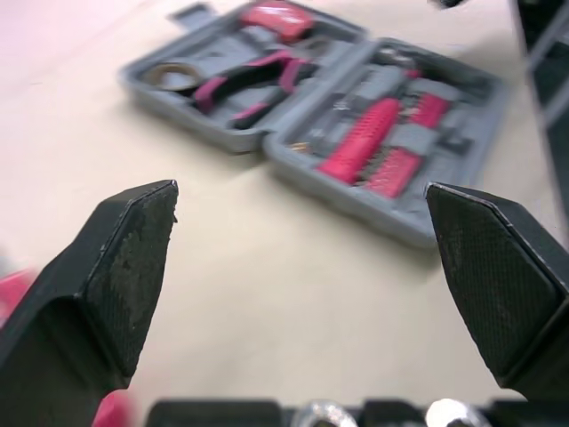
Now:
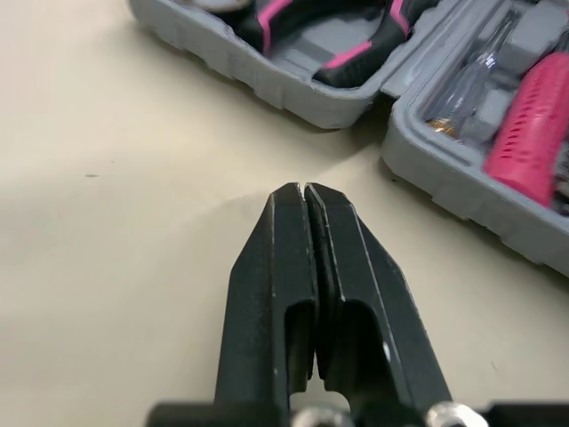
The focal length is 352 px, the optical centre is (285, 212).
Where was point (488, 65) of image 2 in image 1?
[340, 108]
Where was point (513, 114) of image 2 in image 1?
[349, 136]
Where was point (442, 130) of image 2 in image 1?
[297, 148]
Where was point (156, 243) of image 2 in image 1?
hidden
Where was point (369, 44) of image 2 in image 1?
[262, 103]
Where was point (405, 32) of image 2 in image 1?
[286, 93]
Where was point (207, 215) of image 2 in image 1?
hidden
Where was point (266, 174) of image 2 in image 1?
[201, 180]
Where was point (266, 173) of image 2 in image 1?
[201, 179]
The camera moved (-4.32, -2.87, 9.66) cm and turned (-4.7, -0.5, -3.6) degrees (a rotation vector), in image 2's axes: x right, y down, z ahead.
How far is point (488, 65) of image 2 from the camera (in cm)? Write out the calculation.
Same point in image 1: (340, 108)
Lens distortion: small
Corrected for the turn = (340, 108) rotated by (4.7, 0.5, 3.6) degrees = (352, 80)
Shift in x = 352 − 488 = -136 px
Pixels from centre = 352 − 285 = 67 px
Depth = (focal length × move right − pixels from centre × move ahead) / shift = (352 × (-4.32) − 67 × 9.66) / (-136) = (-1520.64 − 647.22) / (-136) = -2167.86 / (-136) = 15.9 cm
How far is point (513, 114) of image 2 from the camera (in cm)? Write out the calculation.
Same point in image 1: (349, 136)
Lens distortion: small
Corrected for the turn = (349, 136) rotated by (4.7, 0.5, 3.6) degrees = (359, 109)
Shift in x = 359 − 513 = -154 px
Pixels from centre = 359 − 285 = 74 px
Depth = (focal length × move right − pixels from centre × move ahead) / shift = (352 × (-4.32) − 74 × 9.66) / (-154) = (-1520.64 − 714.84) / (-154) = -2235.48 / (-154) = 14.5 cm
